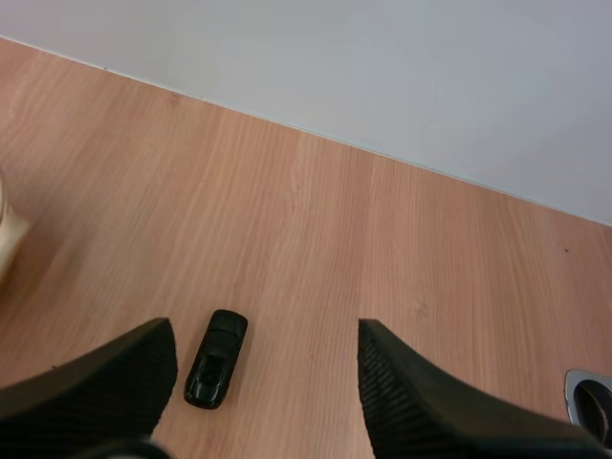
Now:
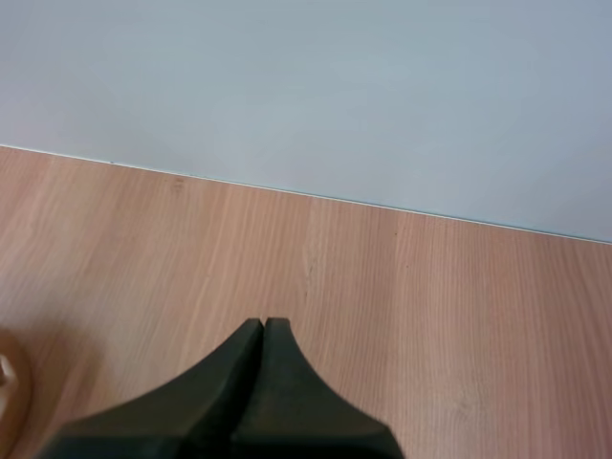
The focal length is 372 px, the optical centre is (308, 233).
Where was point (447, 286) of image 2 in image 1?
[411, 215]
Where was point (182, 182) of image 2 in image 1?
[178, 98]
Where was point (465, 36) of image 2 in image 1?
out of view
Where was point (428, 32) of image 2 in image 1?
out of view
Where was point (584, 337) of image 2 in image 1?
[512, 264]
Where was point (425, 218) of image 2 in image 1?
[394, 162]
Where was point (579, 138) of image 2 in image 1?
[525, 89]
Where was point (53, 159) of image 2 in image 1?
[40, 53]
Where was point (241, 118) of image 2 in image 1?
[261, 32]
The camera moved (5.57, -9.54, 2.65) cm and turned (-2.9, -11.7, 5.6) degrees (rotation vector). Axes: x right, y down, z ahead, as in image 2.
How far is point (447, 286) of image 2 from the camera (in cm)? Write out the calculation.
In image 1: (411, 215)
Lens distortion: small
Without the rotation = (411, 215) rotated by (2.9, 11.7, -5.6) degrees = (496, 179)
Parallax in y = 179 - 286 = -107 px
Pixels from centre = 179 - 233 = -54 px
Depth = (focal length * move down - pixels from centre * move ahead) / parallax = (372 * (-9.54) - (-54) * 2.65) / (-107) = (-3548.88 - (-143.1)) / (-107) = -3405.78 / (-107) = 31.8 cm
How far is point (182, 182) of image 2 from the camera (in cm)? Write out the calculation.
In image 1: (178, 98)
Lens distortion: small
Without the rotation = (178, 98) rotated by (2.9, 11.7, -5.6) degrees = (244, 93)
Parallax in y = 93 - 182 = -89 px
Pixels from centre = 93 - 233 = -140 px
Depth = (focal length * move down - pixels from centre * move ahead) / parallax = (372 * (-9.54) - (-140) * 2.65) / (-89) = (-3548.88 - (-371)) / (-89) = -3177.88 / (-89) = 35.7 cm
